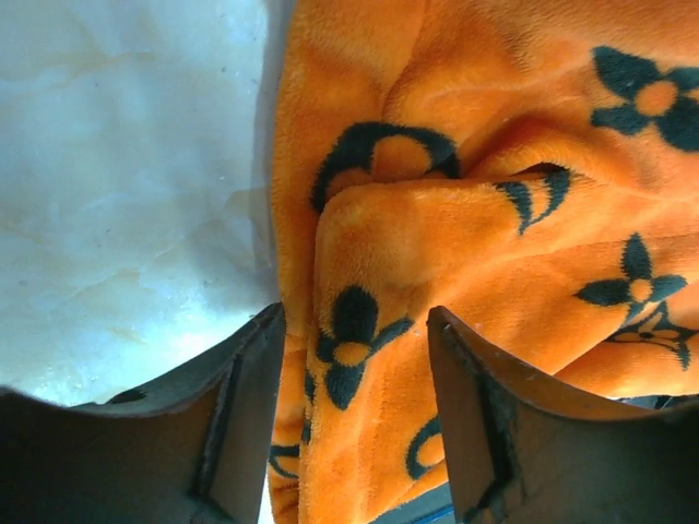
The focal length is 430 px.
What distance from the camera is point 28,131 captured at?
9.5 cm

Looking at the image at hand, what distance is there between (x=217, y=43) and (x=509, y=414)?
0.100 m

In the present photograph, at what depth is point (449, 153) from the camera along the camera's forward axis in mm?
131

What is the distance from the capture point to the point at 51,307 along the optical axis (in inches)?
4.76

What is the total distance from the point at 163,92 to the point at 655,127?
5.64 inches

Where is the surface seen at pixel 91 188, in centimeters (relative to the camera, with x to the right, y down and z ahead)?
(-6.7, -1.9, 10.7)

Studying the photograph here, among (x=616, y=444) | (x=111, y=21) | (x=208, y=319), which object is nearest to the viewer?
(x=616, y=444)

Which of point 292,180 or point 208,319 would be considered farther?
point 208,319

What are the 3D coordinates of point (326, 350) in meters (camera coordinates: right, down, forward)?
(-0.009, 0.028, 0.135)

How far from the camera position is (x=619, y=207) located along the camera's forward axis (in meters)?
0.159

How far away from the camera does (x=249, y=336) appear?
0.113 metres

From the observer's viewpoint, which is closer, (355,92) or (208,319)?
(355,92)

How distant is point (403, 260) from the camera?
5.04 inches

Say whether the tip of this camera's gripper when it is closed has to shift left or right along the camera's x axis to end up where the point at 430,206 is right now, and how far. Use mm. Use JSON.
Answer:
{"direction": "right", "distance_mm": 22}

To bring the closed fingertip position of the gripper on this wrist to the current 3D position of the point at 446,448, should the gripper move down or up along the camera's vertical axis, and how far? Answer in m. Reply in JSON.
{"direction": "down", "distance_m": 0.034}

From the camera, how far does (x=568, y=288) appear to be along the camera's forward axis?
0.181m

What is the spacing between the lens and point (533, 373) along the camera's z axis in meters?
0.088

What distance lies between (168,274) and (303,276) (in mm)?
41

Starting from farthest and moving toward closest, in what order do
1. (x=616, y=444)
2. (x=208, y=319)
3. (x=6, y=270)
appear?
1. (x=208, y=319)
2. (x=6, y=270)
3. (x=616, y=444)

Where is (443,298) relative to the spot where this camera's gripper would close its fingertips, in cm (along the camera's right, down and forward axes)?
(3.1, -0.6, 0.2)

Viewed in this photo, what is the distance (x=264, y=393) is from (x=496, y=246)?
0.088 m

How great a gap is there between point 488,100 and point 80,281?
0.128m

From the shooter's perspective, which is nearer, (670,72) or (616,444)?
(616,444)

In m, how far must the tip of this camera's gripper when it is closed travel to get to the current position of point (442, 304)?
0.032

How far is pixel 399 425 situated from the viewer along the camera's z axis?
0.170m

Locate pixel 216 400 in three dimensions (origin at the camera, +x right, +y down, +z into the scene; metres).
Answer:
(-0.026, 0.025, 0.079)

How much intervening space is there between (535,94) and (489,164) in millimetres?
24
